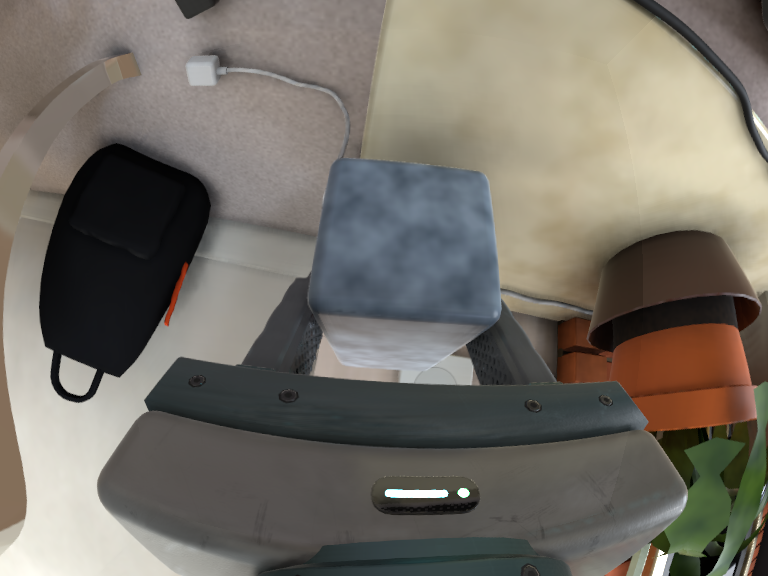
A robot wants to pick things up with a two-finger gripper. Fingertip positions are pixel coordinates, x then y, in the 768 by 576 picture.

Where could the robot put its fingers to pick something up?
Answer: [[242, 75], [243, 50]]

